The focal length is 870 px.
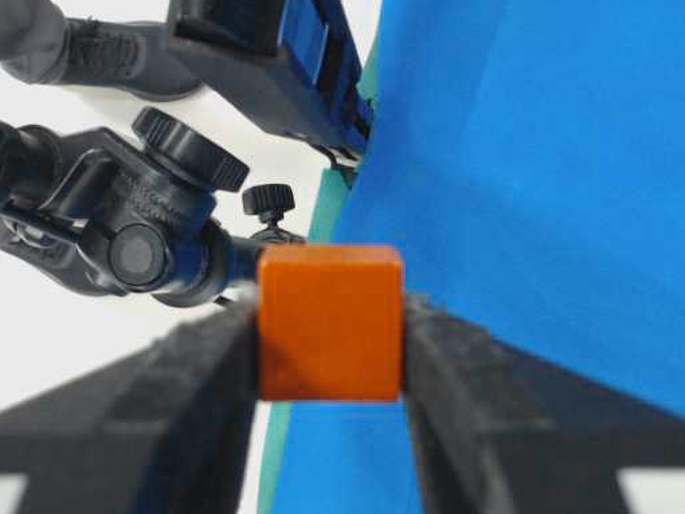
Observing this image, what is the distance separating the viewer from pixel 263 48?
201mm

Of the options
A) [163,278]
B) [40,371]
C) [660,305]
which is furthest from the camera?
[40,371]

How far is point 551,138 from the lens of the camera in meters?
0.422

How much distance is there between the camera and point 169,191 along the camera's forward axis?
0.296m

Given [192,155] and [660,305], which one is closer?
[192,155]

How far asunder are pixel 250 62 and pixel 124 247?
0.111 meters

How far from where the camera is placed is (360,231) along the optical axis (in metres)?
0.416

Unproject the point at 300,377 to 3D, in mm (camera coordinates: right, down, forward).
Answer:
(-7, 21, 153)

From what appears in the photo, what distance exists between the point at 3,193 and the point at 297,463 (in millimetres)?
207

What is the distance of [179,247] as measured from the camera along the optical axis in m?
0.298

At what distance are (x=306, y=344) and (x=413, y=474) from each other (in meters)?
0.282

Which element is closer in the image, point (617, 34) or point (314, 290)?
point (314, 290)

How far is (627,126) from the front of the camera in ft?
1.363

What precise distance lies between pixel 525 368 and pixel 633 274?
1.051 feet

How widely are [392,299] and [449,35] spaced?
0.301m

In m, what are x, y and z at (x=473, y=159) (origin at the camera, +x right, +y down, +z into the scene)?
(0.063, -0.048, 0.426)

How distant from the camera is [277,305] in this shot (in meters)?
0.151

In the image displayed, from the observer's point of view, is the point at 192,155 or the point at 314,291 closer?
the point at 314,291

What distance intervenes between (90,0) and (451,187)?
725mm

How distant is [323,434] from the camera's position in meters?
0.424

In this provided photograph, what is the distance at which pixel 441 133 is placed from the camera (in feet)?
1.395

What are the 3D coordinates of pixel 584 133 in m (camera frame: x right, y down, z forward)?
(0.116, -0.059, 0.419)

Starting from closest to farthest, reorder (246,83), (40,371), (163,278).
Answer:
(246,83) < (163,278) < (40,371)
